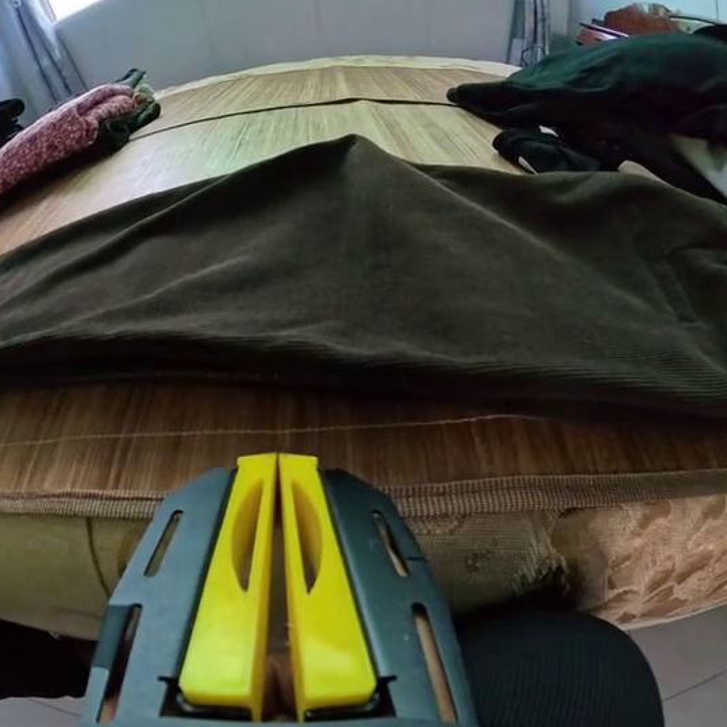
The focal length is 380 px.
Give me the depth of pixel (x=260, y=316). ~0.22 metres
Guess how far pixel (x=60, y=726) is from the lens. ~0.35 metres
What's the spatial distance between pixel (x=61, y=557) and pixel (x=33, y=526)? ~0.03 metres
Tell me if pixel (x=33, y=526) is farther away than pixel (x=93, y=247). no
What distance separates pixel (x=523, y=426) from the camera? ~0.19 metres
